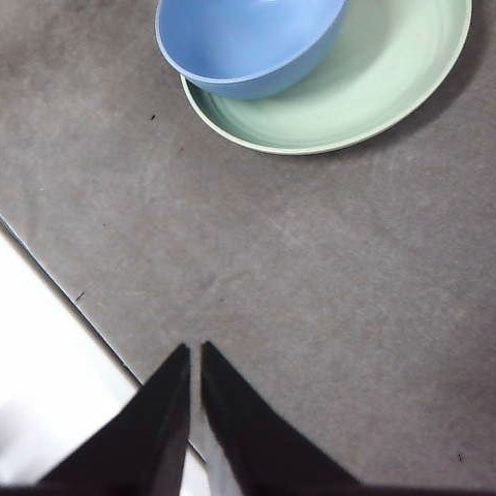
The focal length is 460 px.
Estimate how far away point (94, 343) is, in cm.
34.4
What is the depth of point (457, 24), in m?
0.298
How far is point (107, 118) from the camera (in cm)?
40.5
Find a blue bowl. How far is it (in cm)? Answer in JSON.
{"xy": [249, 43], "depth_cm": 36.5}
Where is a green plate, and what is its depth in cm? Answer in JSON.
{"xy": [372, 87], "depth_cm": 31.5}
